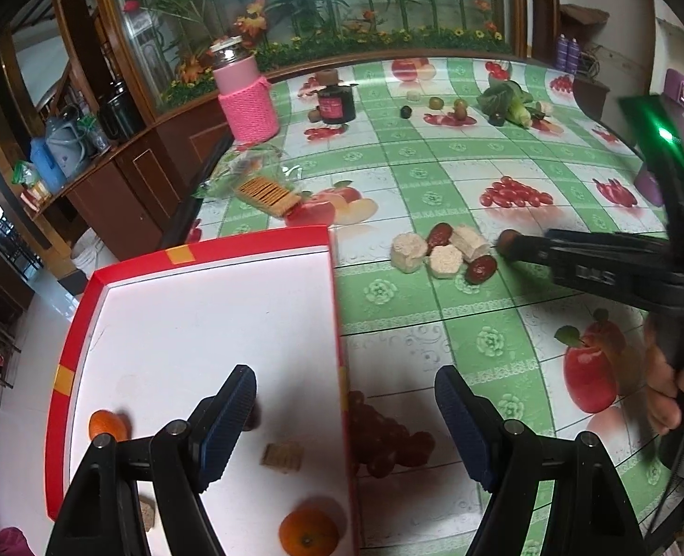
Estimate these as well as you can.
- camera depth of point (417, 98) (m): 0.446
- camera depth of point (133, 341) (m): 0.198
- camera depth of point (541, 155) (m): 0.299
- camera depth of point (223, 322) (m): 0.201
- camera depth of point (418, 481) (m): 0.127
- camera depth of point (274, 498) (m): 0.125
